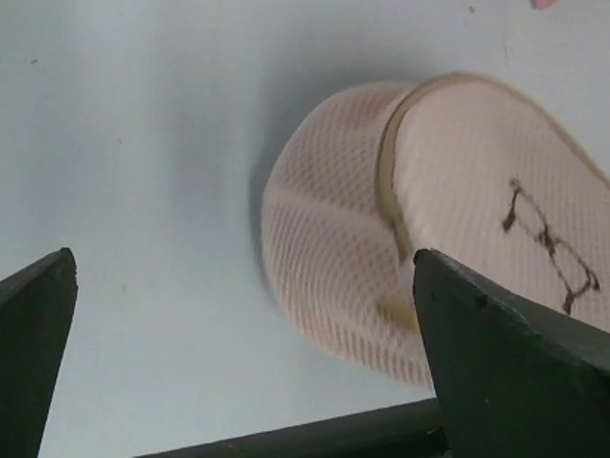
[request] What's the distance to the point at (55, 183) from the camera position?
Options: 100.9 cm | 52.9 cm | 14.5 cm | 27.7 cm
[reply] 27.7 cm
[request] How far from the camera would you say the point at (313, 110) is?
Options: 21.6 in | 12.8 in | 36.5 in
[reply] 12.8 in
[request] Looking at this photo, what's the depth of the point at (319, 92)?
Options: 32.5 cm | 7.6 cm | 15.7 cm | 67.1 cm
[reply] 32.5 cm
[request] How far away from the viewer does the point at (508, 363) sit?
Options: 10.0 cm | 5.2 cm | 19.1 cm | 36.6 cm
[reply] 10.0 cm
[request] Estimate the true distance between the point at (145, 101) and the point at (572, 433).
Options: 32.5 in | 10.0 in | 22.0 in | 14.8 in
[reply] 10.0 in
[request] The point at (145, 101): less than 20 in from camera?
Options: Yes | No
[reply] Yes
